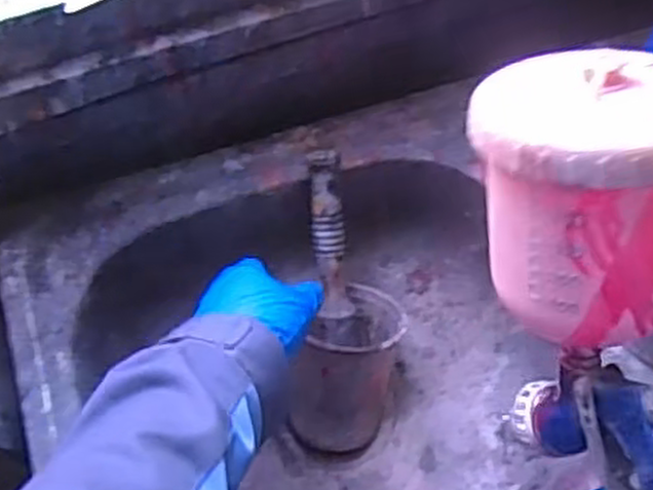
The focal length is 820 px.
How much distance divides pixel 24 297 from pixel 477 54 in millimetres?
419

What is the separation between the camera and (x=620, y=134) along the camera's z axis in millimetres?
318

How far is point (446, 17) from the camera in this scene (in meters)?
0.645

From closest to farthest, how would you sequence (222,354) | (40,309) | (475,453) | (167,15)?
1. (222,354)
2. (167,15)
3. (40,309)
4. (475,453)

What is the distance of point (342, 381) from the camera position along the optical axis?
2.067ft

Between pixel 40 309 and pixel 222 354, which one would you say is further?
pixel 40 309

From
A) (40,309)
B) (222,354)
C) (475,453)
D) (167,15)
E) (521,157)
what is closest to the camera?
(521,157)

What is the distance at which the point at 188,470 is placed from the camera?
0.366 metres

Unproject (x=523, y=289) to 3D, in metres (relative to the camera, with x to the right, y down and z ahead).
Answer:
(0.088, 0.020, 0.374)

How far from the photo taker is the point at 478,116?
35.7 centimetres

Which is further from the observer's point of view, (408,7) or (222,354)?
(408,7)

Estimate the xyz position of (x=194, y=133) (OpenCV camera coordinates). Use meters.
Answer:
(-0.106, -0.090, 0.646)

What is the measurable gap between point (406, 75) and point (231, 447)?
1.289 ft

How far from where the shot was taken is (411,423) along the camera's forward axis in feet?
2.293

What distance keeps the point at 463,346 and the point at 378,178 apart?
6.63 inches

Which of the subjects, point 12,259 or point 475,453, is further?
point 475,453

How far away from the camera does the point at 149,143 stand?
647 mm

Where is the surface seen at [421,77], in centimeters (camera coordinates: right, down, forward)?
(8.0, -14.3, 69.6)

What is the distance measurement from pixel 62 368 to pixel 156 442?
254 mm

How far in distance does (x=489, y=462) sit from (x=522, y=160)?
0.417m

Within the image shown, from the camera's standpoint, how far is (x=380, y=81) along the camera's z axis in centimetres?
68.3

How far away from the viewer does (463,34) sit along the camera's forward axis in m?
0.674

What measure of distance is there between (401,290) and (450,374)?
0.277 ft
